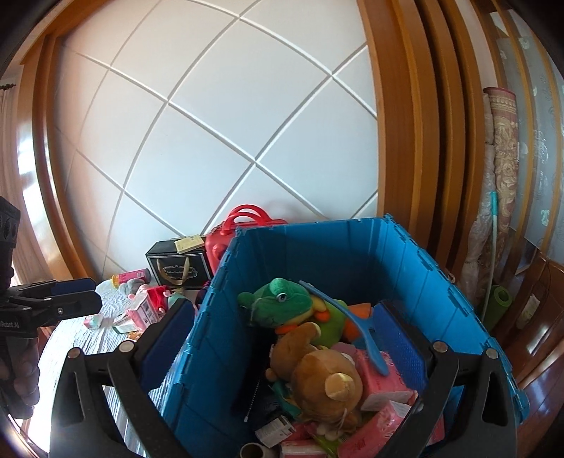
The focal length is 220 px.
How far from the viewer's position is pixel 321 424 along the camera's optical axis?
8.81 inches

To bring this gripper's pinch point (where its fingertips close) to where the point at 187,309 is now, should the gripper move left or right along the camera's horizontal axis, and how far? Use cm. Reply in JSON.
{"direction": "left", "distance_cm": 5.0}

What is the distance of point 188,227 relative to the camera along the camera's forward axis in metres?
0.840

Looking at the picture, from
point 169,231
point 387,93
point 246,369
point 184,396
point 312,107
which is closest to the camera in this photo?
point 184,396

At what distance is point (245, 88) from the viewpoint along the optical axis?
1.991 feet

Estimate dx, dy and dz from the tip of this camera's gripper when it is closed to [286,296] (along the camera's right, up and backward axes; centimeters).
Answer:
(0.6, -5.9, -22.1)

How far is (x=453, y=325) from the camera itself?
0.235m

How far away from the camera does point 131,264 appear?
0.926 meters

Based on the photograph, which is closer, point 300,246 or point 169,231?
point 300,246

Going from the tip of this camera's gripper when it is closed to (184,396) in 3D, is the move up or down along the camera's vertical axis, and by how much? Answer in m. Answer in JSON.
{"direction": "down", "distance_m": 0.136}

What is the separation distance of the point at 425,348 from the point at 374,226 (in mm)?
526

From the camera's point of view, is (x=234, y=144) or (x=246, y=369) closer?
(x=246, y=369)

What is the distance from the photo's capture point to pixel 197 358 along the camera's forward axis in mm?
228

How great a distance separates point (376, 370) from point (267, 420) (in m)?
0.210

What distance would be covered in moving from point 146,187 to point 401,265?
0.928 m

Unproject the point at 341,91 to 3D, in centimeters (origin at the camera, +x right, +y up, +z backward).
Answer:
(20.8, 51.5, -61.0)

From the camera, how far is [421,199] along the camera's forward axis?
2.060ft

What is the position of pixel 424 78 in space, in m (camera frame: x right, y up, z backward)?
(0.457, 0.512, -0.433)

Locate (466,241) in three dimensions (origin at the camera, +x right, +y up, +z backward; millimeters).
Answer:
(820, -10, -703)

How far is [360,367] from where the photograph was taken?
11.86 inches

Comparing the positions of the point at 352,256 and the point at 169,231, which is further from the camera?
the point at 169,231

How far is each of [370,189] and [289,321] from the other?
0.622 meters

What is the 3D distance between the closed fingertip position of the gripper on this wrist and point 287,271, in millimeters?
480

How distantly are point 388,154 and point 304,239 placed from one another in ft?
1.306

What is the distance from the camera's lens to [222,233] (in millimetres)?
699

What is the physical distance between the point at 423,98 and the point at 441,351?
745 mm

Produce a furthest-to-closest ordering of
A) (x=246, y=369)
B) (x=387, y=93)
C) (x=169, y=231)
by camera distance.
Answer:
(x=169, y=231) > (x=387, y=93) > (x=246, y=369)
